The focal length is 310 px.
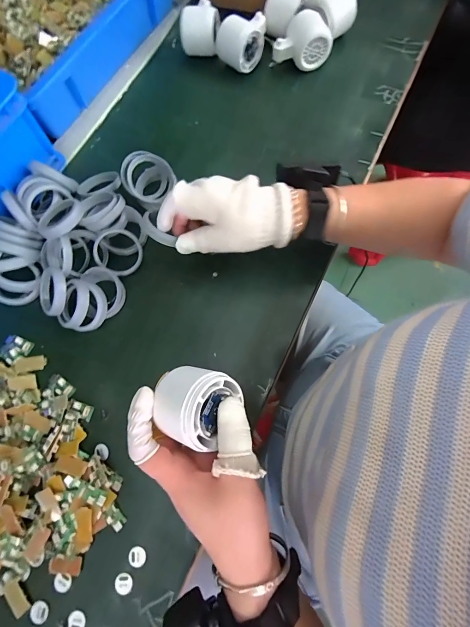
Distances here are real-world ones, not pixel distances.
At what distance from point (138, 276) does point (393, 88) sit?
477mm

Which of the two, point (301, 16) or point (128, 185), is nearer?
point (128, 185)

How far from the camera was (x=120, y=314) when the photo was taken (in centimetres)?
39.0

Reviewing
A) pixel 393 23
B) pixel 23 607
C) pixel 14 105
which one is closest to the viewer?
pixel 23 607

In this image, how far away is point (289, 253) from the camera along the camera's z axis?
377 millimetres

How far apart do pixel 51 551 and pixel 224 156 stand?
53.3cm

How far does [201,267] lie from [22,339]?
0.235m

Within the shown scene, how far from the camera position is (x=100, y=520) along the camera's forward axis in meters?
0.321

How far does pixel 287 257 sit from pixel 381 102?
0.312 metres

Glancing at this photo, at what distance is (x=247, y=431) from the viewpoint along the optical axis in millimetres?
223

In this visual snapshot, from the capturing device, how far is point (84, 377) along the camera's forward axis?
36.7 centimetres

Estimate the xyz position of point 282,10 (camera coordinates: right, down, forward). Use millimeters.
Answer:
(76, -484, 498)

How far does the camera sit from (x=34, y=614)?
306mm

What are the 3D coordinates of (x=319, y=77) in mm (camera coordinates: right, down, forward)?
(137, -381, 502)

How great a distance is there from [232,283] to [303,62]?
1.246 feet

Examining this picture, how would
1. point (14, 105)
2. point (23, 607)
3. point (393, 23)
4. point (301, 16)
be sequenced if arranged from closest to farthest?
point (23, 607), point (14, 105), point (301, 16), point (393, 23)

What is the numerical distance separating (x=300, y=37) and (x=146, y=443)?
581 mm

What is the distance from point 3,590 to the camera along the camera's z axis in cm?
31.4

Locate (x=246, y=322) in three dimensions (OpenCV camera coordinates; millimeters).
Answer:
(14, 11, 380)

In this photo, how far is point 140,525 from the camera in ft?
1.059

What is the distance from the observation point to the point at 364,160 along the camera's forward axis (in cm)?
44.1

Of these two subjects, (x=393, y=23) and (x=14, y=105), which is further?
(x=393, y=23)

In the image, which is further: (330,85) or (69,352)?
(330,85)
